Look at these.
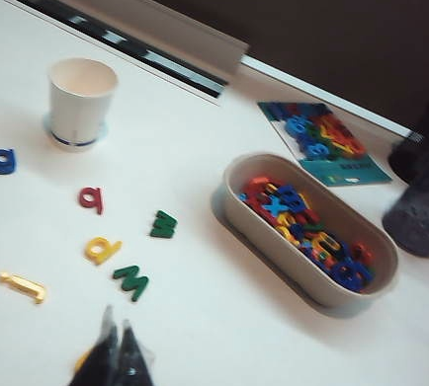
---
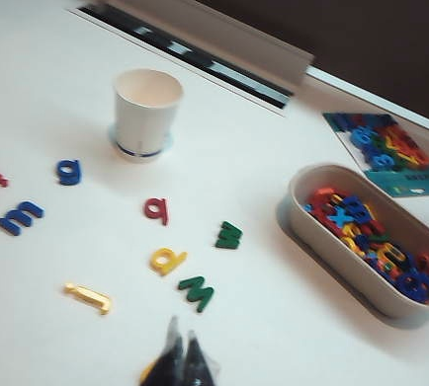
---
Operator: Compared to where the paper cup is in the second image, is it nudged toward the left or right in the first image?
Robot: Left.
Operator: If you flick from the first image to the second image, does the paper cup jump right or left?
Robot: Right.
